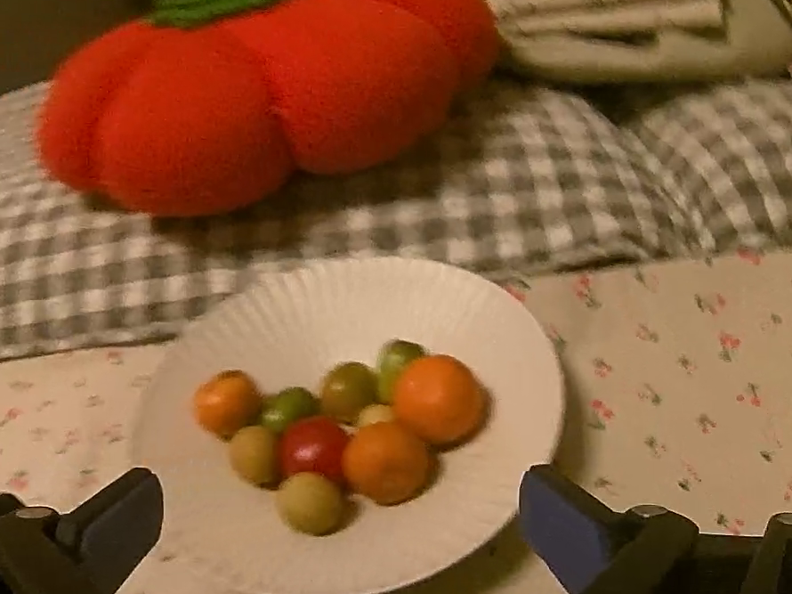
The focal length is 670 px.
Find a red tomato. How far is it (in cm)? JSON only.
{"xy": [312, 448], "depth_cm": 30.2}
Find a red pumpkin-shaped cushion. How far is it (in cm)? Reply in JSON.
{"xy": [271, 84], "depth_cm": 38.3}
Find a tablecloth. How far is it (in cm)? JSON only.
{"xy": [741, 378], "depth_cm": 30.6}
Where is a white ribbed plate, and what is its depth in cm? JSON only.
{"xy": [367, 288], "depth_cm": 38.2}
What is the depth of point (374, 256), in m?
0.406
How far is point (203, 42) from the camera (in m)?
0.405
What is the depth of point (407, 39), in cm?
38.6
